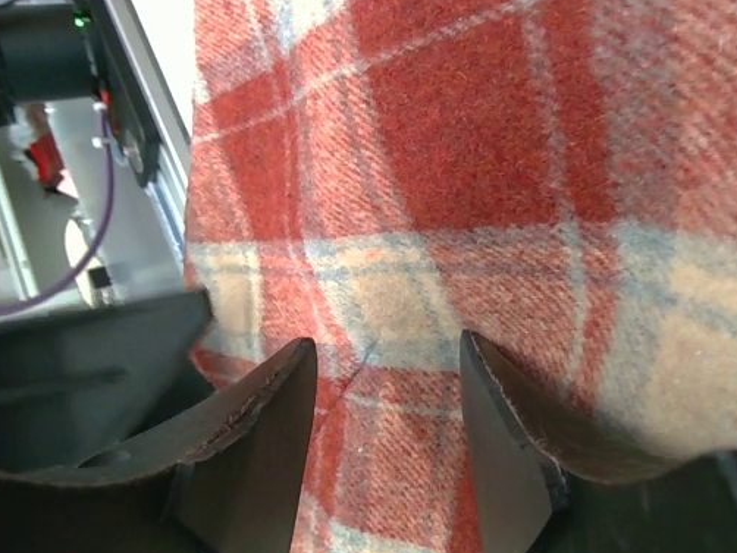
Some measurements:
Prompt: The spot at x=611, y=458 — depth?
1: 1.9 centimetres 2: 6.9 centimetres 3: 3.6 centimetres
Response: 2

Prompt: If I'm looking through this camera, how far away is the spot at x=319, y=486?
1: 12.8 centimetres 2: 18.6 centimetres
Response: 2

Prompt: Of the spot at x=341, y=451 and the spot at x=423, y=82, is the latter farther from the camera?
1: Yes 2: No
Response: 2

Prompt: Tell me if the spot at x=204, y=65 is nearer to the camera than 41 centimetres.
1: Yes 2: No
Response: 1

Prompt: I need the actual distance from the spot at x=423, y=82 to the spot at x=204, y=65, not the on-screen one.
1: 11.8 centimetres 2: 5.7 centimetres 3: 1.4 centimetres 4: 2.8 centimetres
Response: 1

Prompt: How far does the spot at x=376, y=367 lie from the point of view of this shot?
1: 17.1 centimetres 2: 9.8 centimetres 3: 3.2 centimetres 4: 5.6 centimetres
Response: 1

